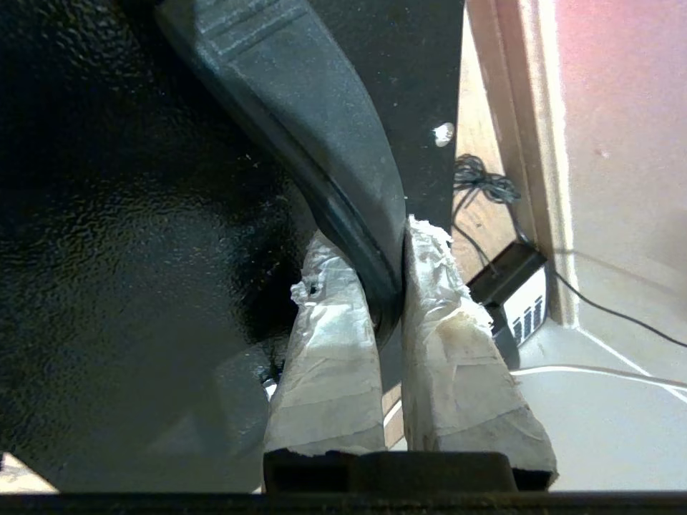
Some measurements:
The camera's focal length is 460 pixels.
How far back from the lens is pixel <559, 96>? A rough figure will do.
I'd estimate 41 cm.
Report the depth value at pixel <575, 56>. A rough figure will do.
Around 36 cm.
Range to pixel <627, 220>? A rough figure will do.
I'd say 47 cm.
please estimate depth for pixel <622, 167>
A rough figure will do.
Looks like 42 cm.
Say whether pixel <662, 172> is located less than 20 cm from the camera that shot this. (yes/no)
No
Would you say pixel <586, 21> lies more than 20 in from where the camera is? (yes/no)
No
